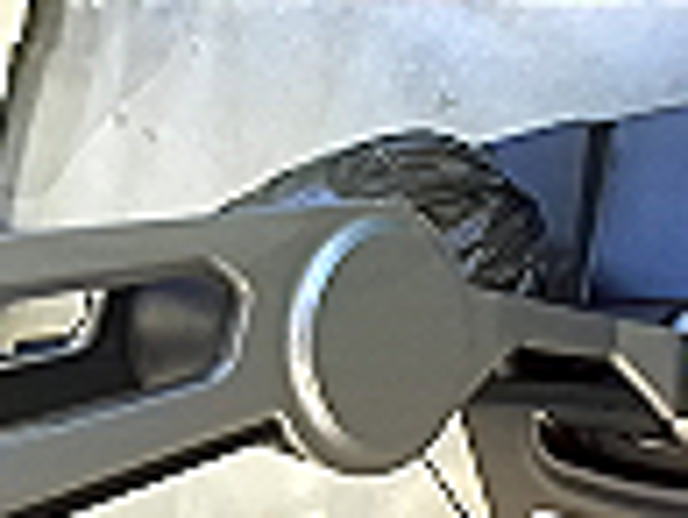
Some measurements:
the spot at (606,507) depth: 61 centimeters
